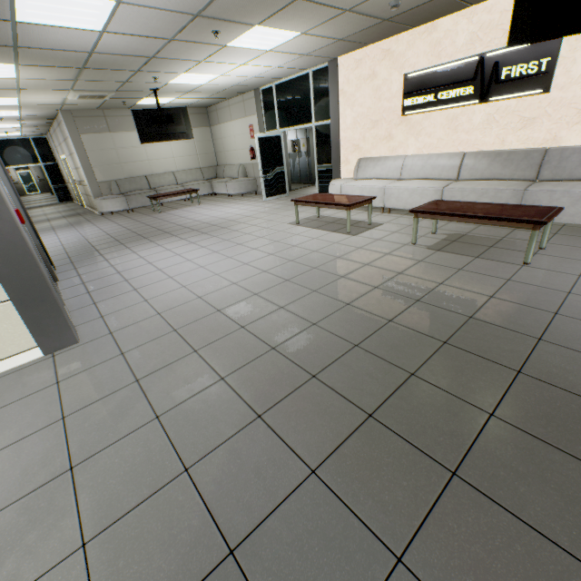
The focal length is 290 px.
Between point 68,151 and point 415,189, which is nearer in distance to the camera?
point 415,189

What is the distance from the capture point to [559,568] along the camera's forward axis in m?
1.12

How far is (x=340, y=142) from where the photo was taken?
7645 millimetres

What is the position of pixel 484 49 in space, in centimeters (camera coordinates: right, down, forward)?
(326, -405, 489)

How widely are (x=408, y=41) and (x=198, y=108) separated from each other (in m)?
8.87

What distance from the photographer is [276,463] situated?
1604 millimetres

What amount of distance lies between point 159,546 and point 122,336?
2108mm

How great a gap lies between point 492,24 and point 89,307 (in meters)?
7.43

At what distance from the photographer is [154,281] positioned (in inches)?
166

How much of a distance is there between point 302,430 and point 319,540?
0.55 meters

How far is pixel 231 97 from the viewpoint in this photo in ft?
33.8

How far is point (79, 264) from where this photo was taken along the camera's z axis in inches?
211

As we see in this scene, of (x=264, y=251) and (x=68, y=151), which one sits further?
(x=68, y=151)

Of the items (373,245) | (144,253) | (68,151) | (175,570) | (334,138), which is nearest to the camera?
(175,570)

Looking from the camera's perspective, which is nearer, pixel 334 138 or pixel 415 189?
pixel 415 189

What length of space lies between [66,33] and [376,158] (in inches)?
233

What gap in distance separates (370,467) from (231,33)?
6207 mm

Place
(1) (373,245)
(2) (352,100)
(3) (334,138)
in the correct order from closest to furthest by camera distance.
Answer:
(1) (373,245) → (2) (352,100) → (3) (334,138)

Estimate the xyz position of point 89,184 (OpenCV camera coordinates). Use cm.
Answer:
(-700, -368, 1011)

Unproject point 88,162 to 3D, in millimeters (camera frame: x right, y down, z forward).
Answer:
(-6899, -4387, 9922)

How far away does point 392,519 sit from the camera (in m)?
1.31

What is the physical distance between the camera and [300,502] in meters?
1.42

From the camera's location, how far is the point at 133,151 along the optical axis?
1070 cm
